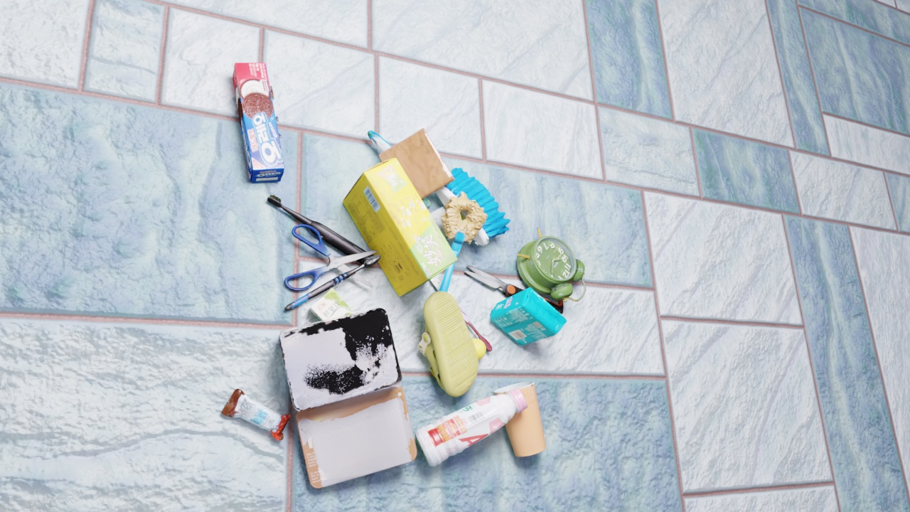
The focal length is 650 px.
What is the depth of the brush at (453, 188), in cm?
124.9
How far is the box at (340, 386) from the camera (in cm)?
104.4
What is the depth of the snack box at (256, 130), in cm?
114.1
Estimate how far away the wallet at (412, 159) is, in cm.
120.8
